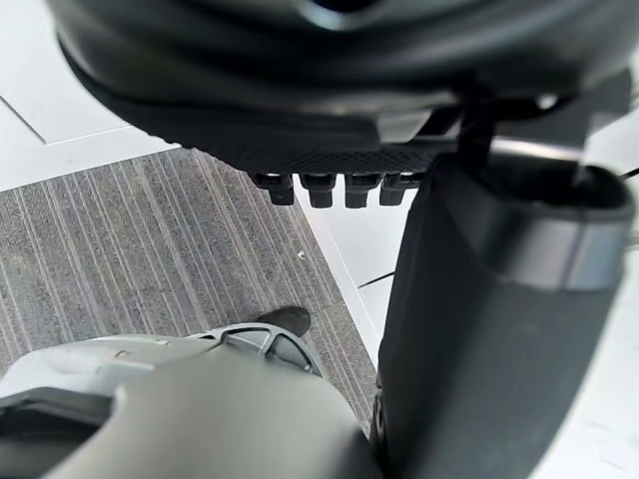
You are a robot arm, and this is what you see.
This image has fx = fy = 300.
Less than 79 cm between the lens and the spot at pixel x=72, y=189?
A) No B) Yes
B)
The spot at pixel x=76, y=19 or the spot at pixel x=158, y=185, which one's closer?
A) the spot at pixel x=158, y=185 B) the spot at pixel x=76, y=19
B)
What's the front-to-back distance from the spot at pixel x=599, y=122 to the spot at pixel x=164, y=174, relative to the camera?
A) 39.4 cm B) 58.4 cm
B)
